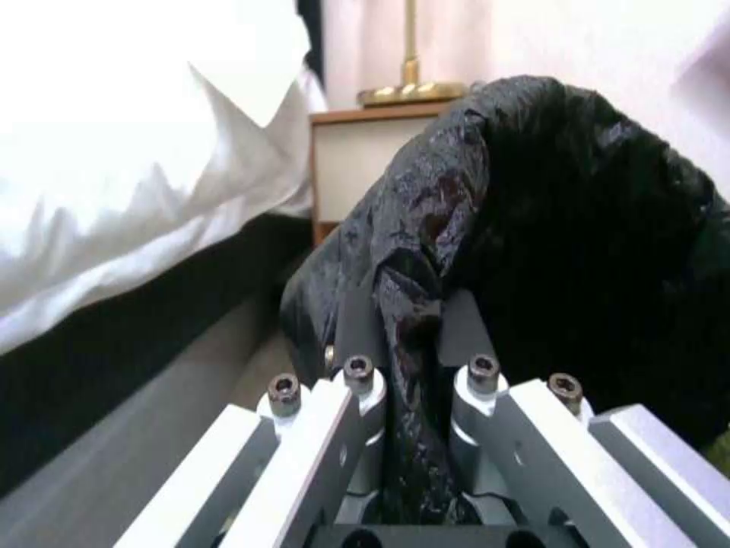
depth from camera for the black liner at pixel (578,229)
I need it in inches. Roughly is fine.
It's roughly 7 inches from the lens.
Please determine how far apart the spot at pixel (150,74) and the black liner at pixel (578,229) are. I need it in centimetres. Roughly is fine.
approx 46 centimetres
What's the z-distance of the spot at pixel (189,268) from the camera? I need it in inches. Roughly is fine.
It's roughly 21 inches from the lens.
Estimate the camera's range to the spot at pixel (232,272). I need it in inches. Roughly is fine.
The camera is 25 inches from the spot at pixel (232,272).
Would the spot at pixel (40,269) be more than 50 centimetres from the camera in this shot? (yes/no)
No.
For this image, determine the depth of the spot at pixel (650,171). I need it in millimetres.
It's roughly 172 millimetres from the lens.
